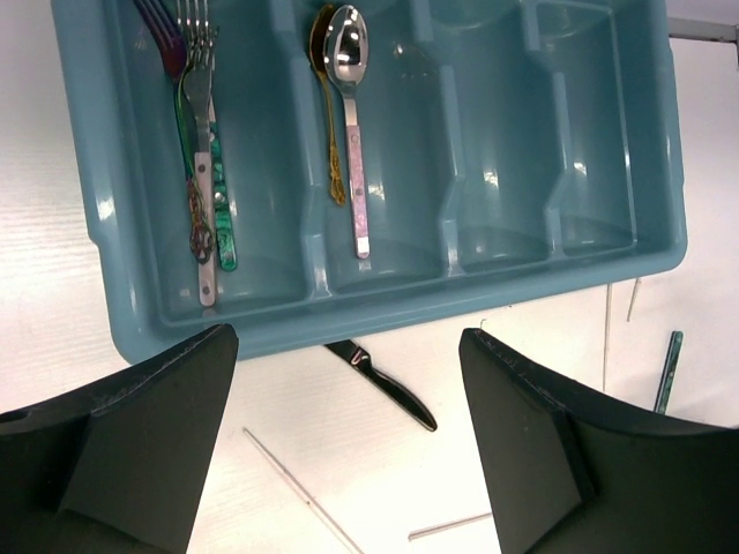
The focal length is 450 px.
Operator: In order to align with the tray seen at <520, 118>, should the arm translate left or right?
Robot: That's right.
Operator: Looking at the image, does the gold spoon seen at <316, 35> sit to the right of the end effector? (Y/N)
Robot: N
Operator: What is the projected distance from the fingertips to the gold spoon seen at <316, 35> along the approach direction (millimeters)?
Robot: 304 millimeters.
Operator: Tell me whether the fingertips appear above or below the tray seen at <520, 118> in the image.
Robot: The fingertips appear below the tray seen at <520, 118> in the image.
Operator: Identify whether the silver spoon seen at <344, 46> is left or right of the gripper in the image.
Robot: Confirmed: left.
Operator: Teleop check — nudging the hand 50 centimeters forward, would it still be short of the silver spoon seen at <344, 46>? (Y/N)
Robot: N
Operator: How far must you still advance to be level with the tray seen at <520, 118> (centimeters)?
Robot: Close to 31.9 centimeters.
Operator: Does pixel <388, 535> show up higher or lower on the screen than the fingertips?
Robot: Pixel <388, 535> is lower in the camera image.
